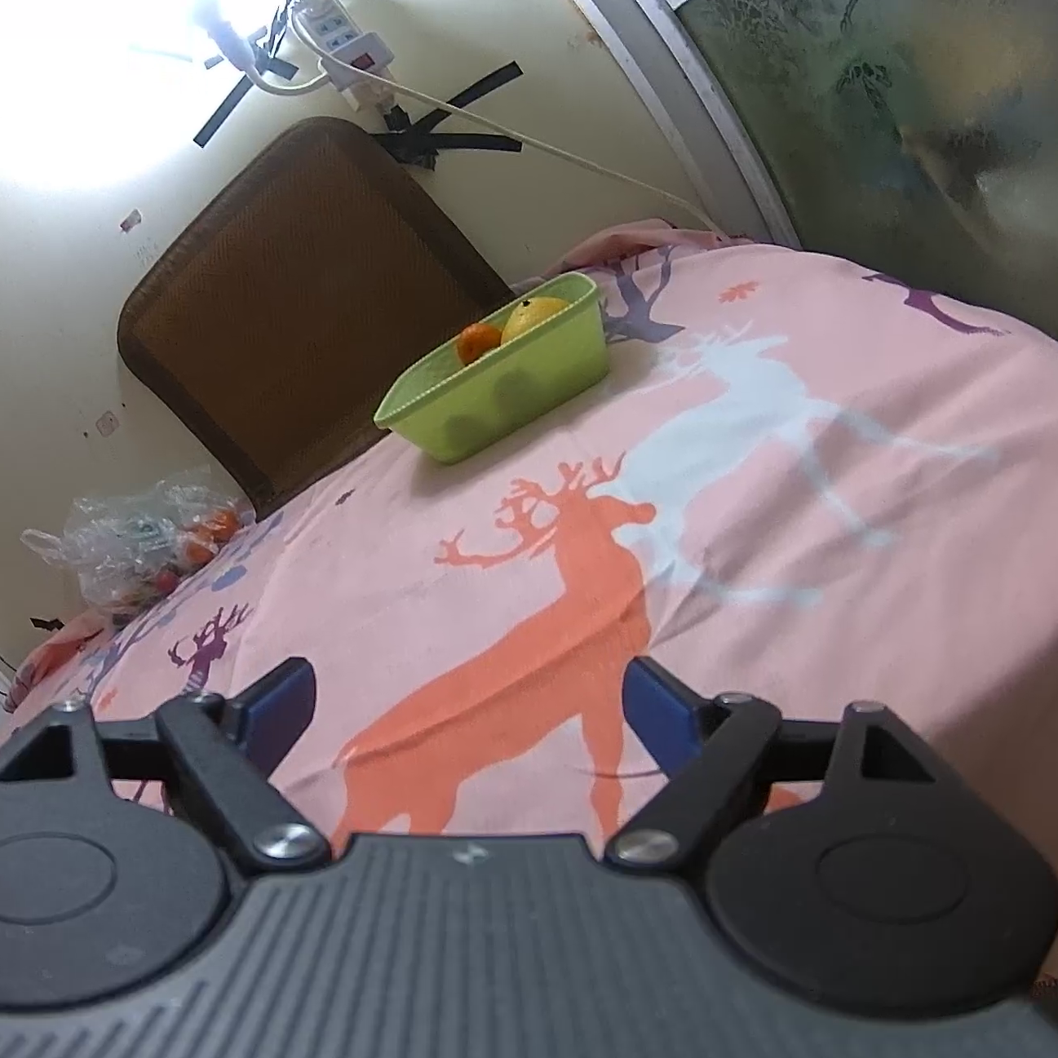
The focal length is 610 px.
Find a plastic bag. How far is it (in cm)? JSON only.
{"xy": [129, 550], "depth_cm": 65.5}
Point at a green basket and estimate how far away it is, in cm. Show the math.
Position in the image: (450, 410)
Edge pixels: (400, 434), (600, 314)
Apparent size = sqrt((600 - 400)^2 + (434 - 314)^2) = 233 px
True size ≈ 14.9 cm
Depth = focal length * true size / apparent size = 610 * 14.9 / 233 = 39.0 cm
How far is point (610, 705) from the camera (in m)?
0.183
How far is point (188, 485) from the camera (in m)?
0.709
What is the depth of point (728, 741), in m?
0.078
